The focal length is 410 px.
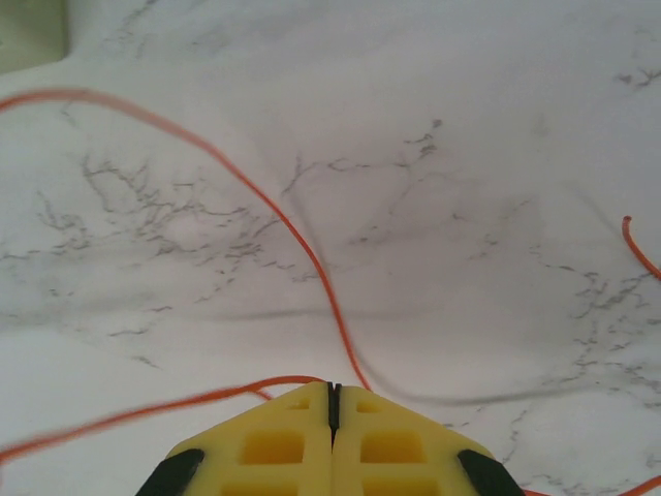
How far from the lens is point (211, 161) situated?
0.535ft

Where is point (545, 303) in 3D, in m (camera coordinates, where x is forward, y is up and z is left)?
(0.141, -0.018, -0.075)

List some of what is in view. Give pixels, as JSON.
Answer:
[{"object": "curving orange strand", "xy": [284, 218]}]

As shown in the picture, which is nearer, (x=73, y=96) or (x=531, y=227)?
(x=531, y=227)

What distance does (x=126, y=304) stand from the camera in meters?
0.163

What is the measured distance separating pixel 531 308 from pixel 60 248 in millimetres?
187

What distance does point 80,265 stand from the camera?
0.168 metres

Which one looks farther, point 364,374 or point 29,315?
point 29,315

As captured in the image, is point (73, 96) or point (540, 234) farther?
point (73, 96)

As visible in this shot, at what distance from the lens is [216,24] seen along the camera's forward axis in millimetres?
168

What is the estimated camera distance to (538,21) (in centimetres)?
14.9

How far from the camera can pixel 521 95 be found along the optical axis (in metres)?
0.147

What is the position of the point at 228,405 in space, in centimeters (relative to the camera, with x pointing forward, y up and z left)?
(15.4, -5.8, 3.9)

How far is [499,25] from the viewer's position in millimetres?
151

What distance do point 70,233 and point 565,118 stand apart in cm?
19.9

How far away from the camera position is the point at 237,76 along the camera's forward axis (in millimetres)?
164

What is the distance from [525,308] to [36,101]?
0.713ft

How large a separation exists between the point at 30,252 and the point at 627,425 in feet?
0.774
